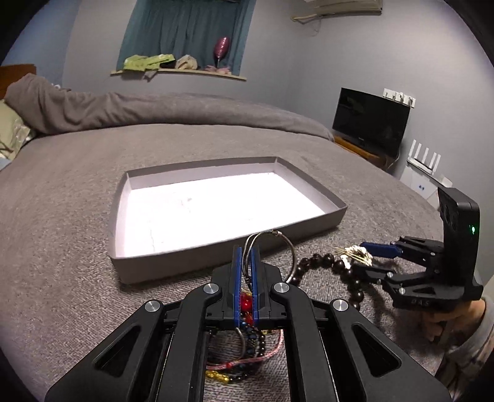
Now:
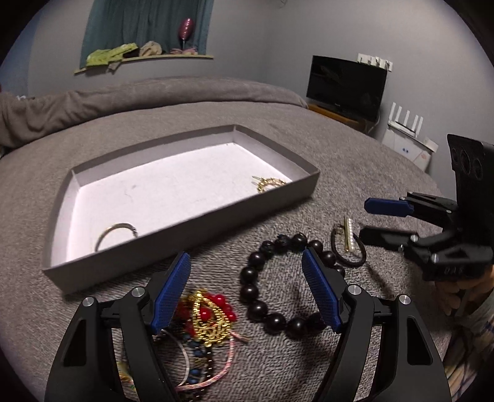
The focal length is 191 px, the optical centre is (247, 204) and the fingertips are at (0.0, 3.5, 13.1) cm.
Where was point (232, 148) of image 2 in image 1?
[272, 178]
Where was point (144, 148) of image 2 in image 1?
[195, 167]
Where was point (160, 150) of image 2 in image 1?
[210, 171]
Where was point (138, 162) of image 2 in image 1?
[188, 178]
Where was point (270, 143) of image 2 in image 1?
[306, 177]
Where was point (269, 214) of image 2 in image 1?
[306, 237]
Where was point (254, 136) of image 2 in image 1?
[292, 169]
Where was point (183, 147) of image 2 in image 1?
[230, 171]
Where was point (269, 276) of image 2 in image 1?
[306, 283]
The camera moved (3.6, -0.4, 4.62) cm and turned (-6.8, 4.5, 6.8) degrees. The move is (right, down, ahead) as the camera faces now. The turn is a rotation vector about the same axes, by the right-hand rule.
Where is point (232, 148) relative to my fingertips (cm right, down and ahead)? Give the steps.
Same point in image 1: (272, 178)
Lens distortion: small
With the camera's turn undone = (272, 178) rotated by (6.8, -4.5, -6.8) degrees = (253, 153)
Shift in x = 253 - 232 = 21 px
Pixels from centre = 253 - 247 = 6 px
Depth = (focal length * move right - pixels from centre * move ahead) / shift = (191 * 3.6 - 6 * 4.62) / 21 = (687.6 - 27.72) / 21 = 659.88 / 21 = 31.4 cm
Right of the camera: about -2.5 cm
Down from the camera: about -9.5 cm
Offset = (right, down, depth) - fingertips = (-2.5, -9.5, 31.4) - (0.0, 3.5, 13.1) = (-2.5, -13.0, 18.3) cm
Between the fingers? no
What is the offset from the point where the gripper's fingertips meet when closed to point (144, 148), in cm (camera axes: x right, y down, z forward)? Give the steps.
Same point in image 1: (195, 167)
Lens distortion: too large to triangulate
Depth: about 24.7 cm
Right of the camera: about -15.5 cm
Down from the camera: about -8.4 cm
Offset = (right, down, depth) - fingertips = (-15.5, -8.4, 24.7) - (0.0, 3.5, 13.1) = (-15.5, -11.9, 11.6) cm
Between the fingers? no
